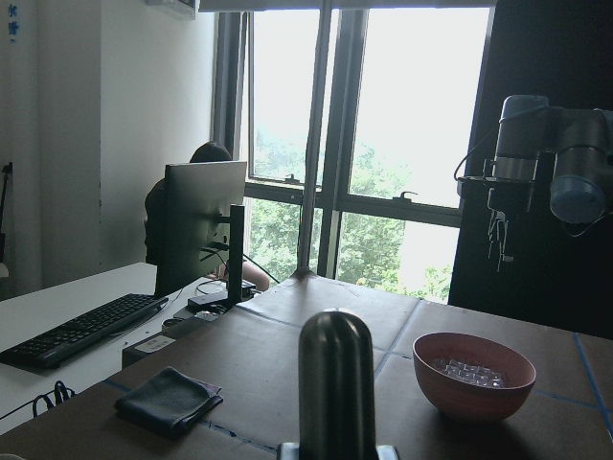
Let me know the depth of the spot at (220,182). roughly 1.28 m
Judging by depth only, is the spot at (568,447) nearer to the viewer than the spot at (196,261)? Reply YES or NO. YES
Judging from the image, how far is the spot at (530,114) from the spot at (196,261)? roughly 0.86 m
